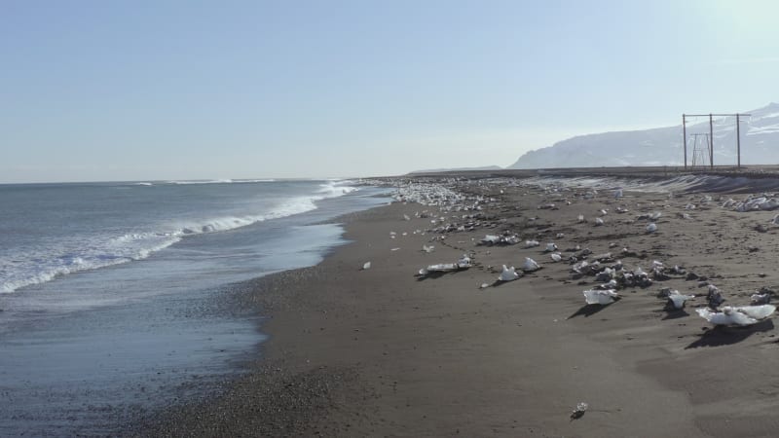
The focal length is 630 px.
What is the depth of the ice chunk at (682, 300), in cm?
666.8
